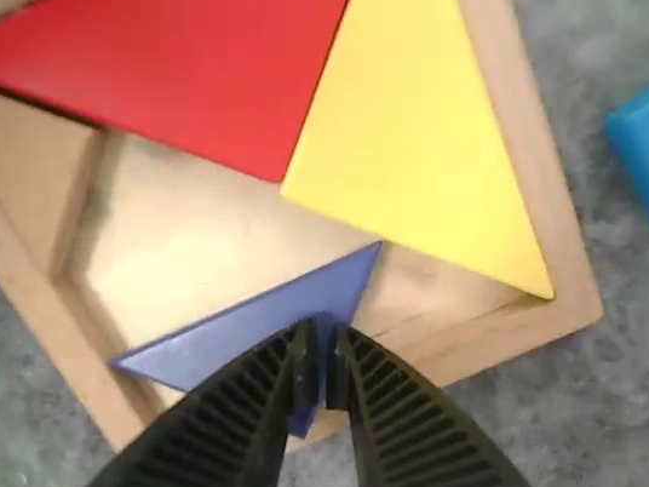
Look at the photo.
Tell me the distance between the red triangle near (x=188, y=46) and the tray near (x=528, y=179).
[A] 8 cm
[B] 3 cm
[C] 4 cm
A
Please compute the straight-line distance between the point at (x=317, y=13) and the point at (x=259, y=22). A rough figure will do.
1 cm
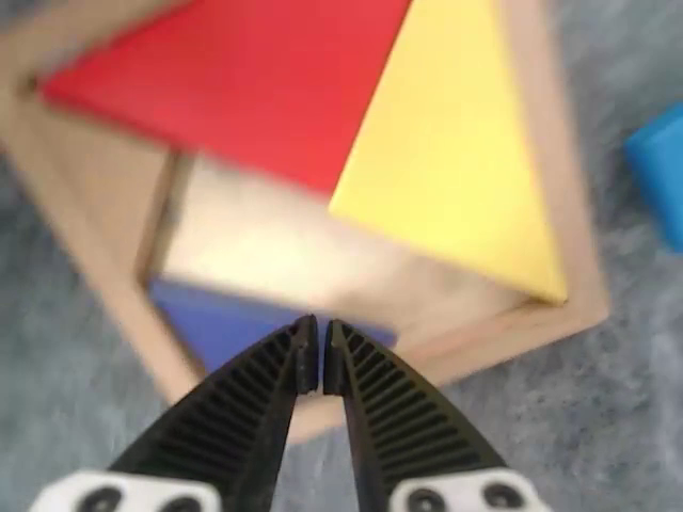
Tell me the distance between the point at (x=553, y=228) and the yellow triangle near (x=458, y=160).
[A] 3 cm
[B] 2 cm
A
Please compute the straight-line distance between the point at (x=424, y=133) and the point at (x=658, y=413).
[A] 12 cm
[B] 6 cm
A
